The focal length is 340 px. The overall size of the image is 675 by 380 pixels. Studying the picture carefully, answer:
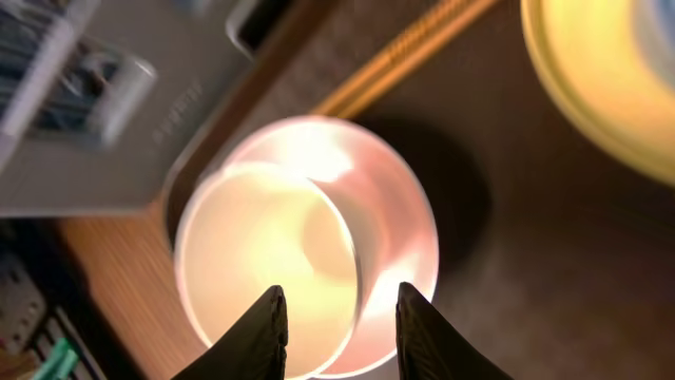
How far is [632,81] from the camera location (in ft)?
0.492

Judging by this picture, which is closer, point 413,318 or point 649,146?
point 413,318

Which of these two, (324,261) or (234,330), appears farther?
(324,261)

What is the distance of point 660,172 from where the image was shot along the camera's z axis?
0.465 ft

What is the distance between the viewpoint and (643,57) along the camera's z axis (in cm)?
14.9

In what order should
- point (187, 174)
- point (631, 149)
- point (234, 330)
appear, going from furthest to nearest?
point (187, 174)
point (631, 149)
point (234, 330)

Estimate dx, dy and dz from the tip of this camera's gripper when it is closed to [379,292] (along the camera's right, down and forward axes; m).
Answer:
(0.021, 0.014, 0.066)

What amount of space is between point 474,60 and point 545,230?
0.092m

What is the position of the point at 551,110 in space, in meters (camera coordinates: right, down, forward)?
(0.105, -0.038, 0.164)

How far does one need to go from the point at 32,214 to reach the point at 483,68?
27.1 cm

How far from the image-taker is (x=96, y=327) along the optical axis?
28.1 cm

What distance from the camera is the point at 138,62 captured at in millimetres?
176

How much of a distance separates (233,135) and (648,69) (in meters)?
0.221

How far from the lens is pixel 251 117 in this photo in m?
0.225

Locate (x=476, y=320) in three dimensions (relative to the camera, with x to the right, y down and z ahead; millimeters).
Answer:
(74, 68, 177)

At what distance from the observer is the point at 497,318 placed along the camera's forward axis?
0.567 ft

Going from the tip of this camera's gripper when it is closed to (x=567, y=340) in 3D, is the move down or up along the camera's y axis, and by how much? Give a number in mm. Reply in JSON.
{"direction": "down", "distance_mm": 38}

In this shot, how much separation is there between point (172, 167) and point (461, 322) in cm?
20.9

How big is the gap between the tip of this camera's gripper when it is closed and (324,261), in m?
0.080

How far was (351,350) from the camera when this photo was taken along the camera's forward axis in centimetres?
15.6

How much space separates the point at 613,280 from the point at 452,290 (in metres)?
0.071

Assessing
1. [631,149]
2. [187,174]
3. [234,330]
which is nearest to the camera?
[234,330]

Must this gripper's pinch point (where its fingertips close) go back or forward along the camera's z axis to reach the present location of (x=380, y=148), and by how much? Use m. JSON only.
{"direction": "forward", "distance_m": 0.051}

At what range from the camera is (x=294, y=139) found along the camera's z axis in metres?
0.162

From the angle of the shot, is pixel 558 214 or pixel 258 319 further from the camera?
pixel 558 214

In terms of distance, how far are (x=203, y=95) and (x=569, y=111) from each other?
0.199m

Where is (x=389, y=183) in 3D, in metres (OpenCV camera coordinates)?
(0.024, -0.002, 0.151)
